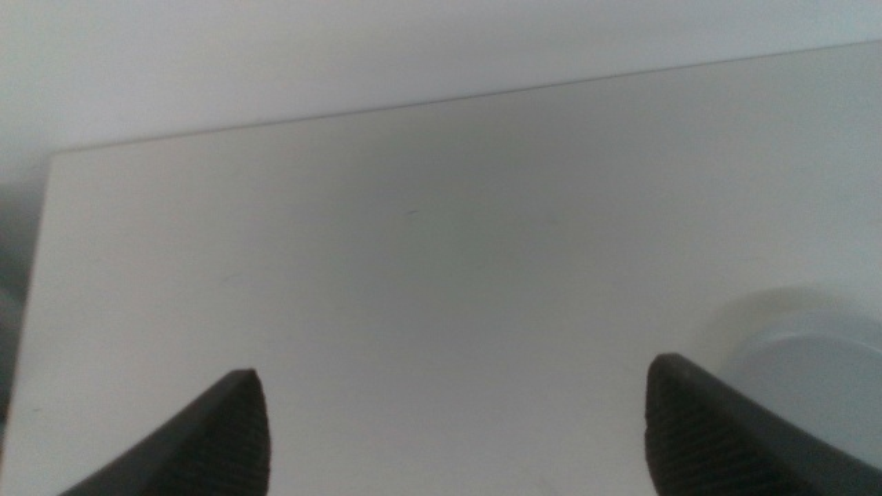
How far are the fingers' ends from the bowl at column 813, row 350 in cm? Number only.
43.6

